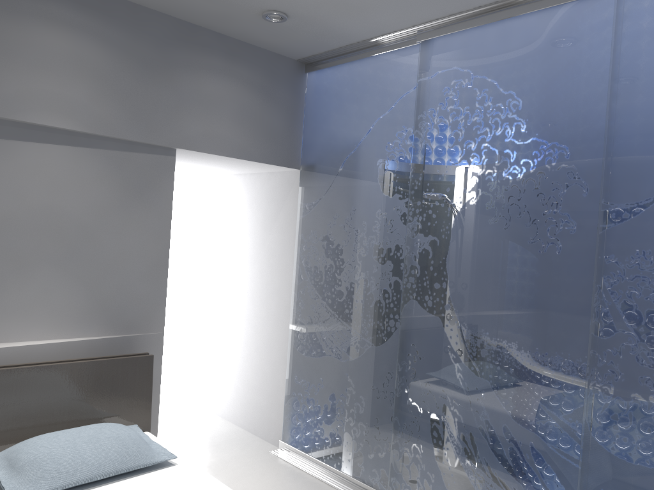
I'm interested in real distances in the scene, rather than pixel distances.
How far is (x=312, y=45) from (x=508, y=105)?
142cm

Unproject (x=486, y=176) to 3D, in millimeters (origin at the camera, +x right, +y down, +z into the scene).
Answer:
(804, -345, 2846)

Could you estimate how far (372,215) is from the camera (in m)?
3.45

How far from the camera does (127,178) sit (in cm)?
319

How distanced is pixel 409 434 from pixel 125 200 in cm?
205

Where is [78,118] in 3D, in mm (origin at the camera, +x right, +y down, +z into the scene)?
(-1292, -658, 2941)

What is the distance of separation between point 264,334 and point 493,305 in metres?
1.99

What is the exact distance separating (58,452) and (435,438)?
1.82 meters

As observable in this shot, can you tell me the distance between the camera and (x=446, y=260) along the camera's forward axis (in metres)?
3.00

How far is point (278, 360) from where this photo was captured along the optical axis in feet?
13.5

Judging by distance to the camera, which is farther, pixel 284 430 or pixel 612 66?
pixel 284 430

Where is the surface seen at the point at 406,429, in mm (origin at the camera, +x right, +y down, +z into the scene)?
(443, 1030, 3157)

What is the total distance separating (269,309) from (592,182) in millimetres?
2487

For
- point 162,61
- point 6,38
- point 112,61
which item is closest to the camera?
point 6,38

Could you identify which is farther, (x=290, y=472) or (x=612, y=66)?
(x=290, y=472)

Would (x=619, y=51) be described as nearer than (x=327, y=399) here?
Yes

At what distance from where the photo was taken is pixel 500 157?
2.79 m

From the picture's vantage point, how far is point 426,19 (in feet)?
10.0

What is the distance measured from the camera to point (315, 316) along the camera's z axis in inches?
150

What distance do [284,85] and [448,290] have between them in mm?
1851

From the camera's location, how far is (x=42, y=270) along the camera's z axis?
9.57 ft

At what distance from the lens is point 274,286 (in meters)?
4.19

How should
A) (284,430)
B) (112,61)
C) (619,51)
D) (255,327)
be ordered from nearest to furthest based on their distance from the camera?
(619,51), (112,61), (284,430), (255,327)
